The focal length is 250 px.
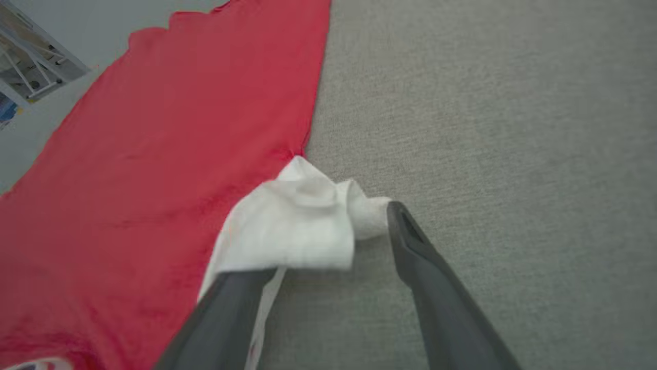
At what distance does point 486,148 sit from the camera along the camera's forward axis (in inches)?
5.15

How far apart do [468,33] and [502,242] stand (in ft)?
0.48

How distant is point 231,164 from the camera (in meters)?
0.17

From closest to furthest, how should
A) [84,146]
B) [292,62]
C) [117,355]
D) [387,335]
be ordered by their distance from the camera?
[387,335], [117,355], [292,62], [84,146]

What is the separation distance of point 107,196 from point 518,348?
27.9 cm

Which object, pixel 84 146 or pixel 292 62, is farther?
pixel 84 146

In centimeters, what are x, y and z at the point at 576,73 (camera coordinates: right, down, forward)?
(14.2, -6.3, 13.7)

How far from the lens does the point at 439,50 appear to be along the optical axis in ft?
0.56

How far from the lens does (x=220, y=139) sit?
187 mm

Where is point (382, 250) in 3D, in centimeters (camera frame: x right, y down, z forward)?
(2.7, 3.3, 12.5)

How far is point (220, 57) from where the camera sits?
0.25 meters

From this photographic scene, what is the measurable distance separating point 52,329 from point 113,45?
75.2 cm

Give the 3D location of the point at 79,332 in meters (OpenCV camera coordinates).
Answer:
(-0.156, 0.093, 0.149)

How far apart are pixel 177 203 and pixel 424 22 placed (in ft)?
0.73

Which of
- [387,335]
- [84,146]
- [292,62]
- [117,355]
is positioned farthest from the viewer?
[84,146]

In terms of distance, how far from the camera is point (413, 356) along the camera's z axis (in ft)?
0.34

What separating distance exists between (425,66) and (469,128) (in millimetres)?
57

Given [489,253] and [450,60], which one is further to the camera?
[450,60]

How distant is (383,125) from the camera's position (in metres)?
0.15

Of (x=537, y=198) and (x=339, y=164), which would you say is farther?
(x=339, y=164)

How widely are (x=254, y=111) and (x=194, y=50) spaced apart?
14.9 centimetres

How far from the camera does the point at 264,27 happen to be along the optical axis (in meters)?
0.26

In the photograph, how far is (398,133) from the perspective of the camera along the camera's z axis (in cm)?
14.9
